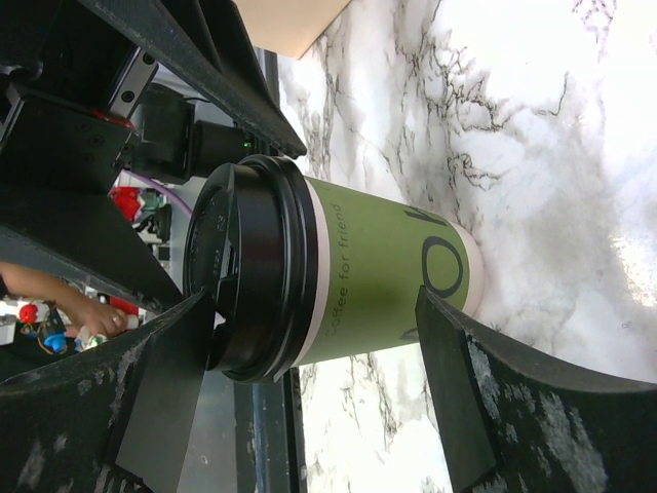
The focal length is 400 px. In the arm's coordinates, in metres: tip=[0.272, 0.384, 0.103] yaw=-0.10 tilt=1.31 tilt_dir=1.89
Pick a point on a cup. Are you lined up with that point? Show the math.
Cup: pixel (313, 266)
Where the gripper would land if lowered straight down: (314, 301)
Offset right in the picture ≈ 0.023 m
Offset up in the picture ≈ 0.009 m
Picture right, in the arm's axes = (cos(yaw), sin(yaw)) = (cos(-0.10), sin(-0.10)) = (0.995, -0.100)
Picture up, in the arm's axes = (-sin(yaw), cos(yaw)) = (0.100, 0.995)
Move = offset right * picture right + offset up * picture up = 0.023 * (0.995, -0.100) + 0.009 * (0.100, 0.995) = (0.024, 0.007) m
Target = tip + move = (0.272, 0.384) + (0.024, 0.007) = (0.296, 0.391) m
Distance to move = sqrt(0.024^2 + 0.007^2) = 0.025 m
Lined up (within 0.02 m)? 0.025 >= 0.02, so no
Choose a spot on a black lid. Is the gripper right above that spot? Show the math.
Black lid: pixel (252, 236)
Where the gripper would land if lowered straight down: (314, 301)
Offset right in the picture ≈ 0.017 m (measured in the arm's xy plane; from this camera angle, the point appears left of the landing spot)
Offset up in the picture ≈ 0.017 m
Picture right, in the arm's axes = (cos(yaw), sin(yaw)) = (cos(-0.10), sin(-0.10)) = (0.995, -0.100)
Picture up, in the arm's axes = (-sin(yaw), cos(yaw)) = (0.100, 0.995)
Move = offset right * picture right + offset up * picture up = 0.017 * (0.995, -0.100) + 0.017 * (0.100, 0.995) = (0.019, 0.015) m
Target = tip + move = (0.272, 0.384) + (0.019, 0.015) = (0.291, 0.399) m
Distance to move = sqrt(0.019^2 + 0.015^2) = 0.024 m
Lined up (within 0.02 m)? 0.024 >= 0.02, so no
